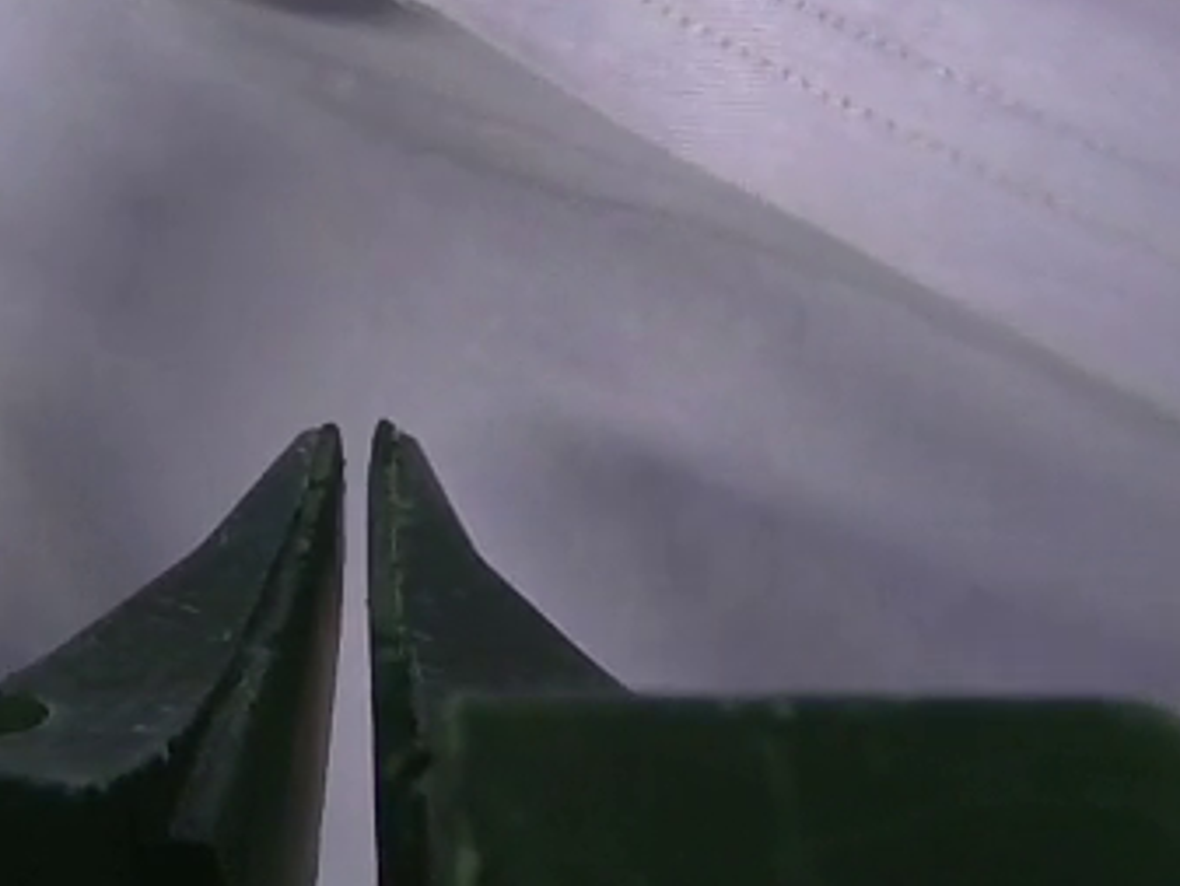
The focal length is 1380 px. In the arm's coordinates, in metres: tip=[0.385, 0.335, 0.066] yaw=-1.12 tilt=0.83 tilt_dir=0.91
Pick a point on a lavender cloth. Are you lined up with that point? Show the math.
Lavender cloth: at (884, 180)
Going straight down, the gripper lands at: (521, 382)
Error right in the picture: about 0.051 m
Error up in the picture: about 0.032 m
Picture right, in the arm's axes = (cos(yaw), sin(yaw)) = (cos(-1.12), sin(-1.12)) = (0.436, -0.900)
Picture up, in the arm's axes = (-sin(yaw), cos(yaw)) = (0.900, 0.436)
Move = error right * picture right + error up * picture up = 0.051 * (0.436, -0.900) + 0.032 * (0.900, 0.436) = (0.051, -0.032) m
New position = tip + move = (0.385, 0.335) + (0.051, -0.032) = (0.436, 0.303) m
Distance to move = sqrt(0.051^2 + (-0.032)^2) = 0.060 m
Lined up (within 0.02 m)? 0.060 >= 0.02, so no
